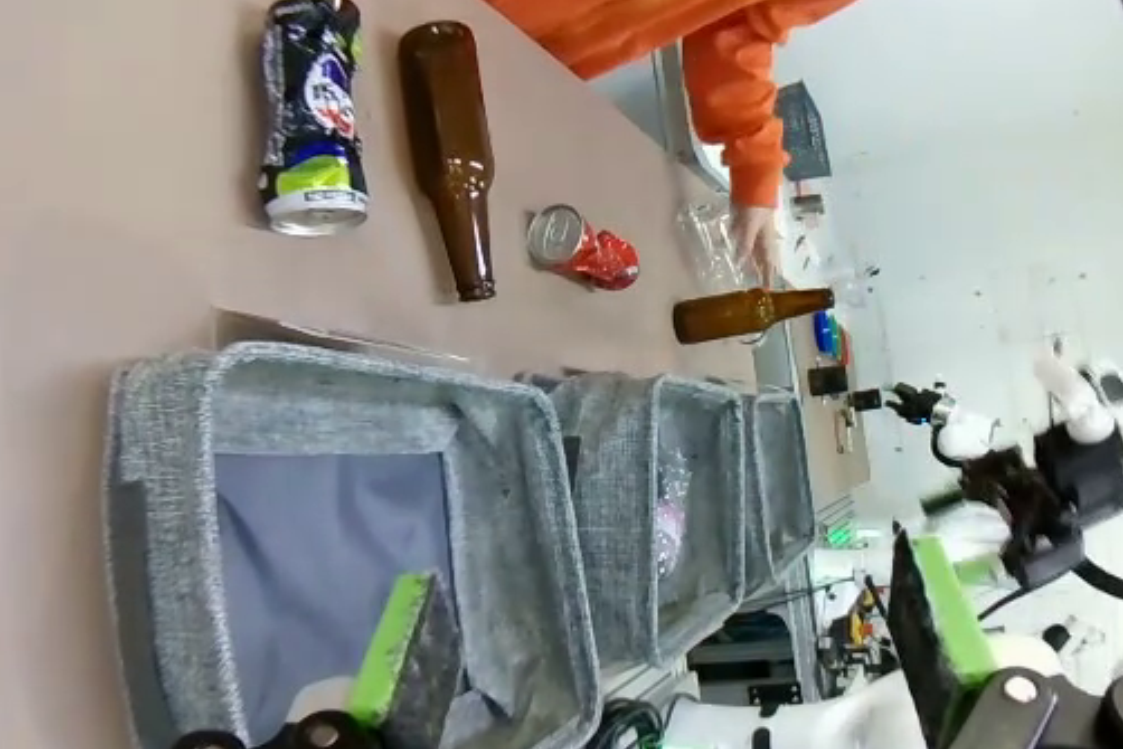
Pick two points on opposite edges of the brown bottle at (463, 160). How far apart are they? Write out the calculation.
True size ≈ 5.4 cm
Endpoints: (414, 168), (491, 156)
Size in the image = √((491 − 414)² + (168 − 156)²) = 78 px
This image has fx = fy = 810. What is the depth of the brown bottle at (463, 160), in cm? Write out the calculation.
Distance from the camera = focal length × true size ÷ size in the image = 810 × 5.4 ÷ 78 = 56.1 cm
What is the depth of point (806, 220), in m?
2.469
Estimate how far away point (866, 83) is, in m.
3.177
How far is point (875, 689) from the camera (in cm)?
102.9
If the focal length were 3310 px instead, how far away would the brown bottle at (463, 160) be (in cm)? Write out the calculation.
Distance from the camera = focal length × true size ÷ size in the image = 3310 × 5.4 ÷ 78 = 229.2 cm
